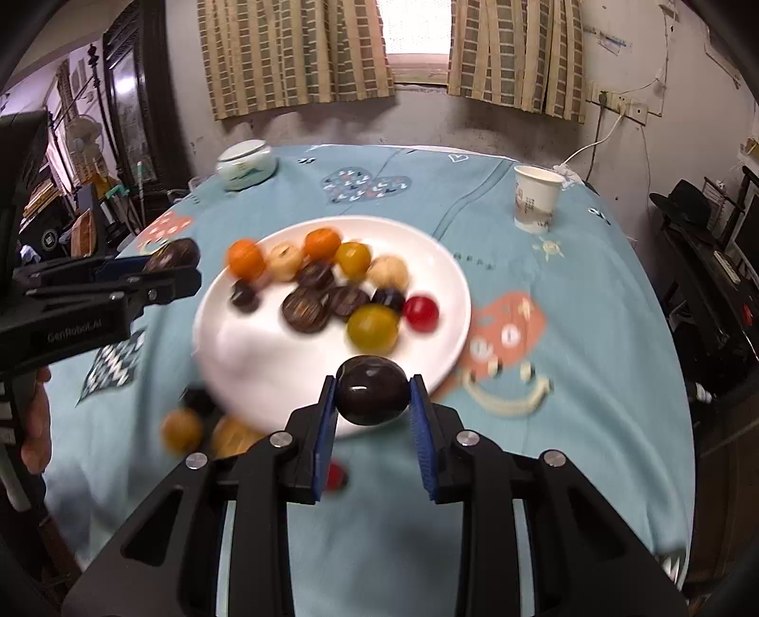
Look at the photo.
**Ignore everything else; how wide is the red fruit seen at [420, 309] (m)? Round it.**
0.03 meters

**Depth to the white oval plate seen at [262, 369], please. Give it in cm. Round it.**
24 centimeters

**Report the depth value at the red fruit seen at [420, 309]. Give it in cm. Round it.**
24 centimeters

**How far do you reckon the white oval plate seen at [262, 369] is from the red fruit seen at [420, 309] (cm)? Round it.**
14 centimeters

